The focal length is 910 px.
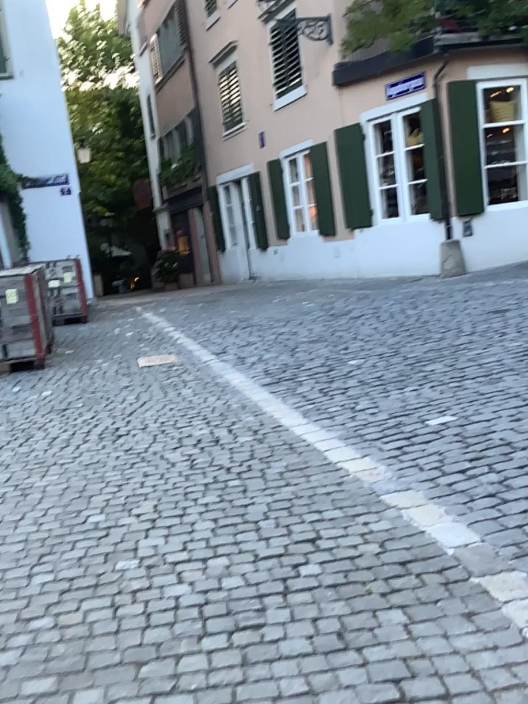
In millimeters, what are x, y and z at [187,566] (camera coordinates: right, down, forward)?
(-281, 797, 3364)

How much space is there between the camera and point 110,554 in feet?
11.7

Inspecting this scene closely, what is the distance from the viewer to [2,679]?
2618 millimetres

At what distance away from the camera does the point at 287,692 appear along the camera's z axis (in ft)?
7.90

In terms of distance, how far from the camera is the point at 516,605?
279cm

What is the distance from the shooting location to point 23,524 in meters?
4.04

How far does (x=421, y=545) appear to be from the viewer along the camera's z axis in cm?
336

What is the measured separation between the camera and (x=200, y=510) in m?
4.00

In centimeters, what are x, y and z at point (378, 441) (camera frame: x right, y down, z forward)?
(60, 47, 477)

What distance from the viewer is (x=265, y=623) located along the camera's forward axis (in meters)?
2.84

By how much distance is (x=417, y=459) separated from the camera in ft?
14.4
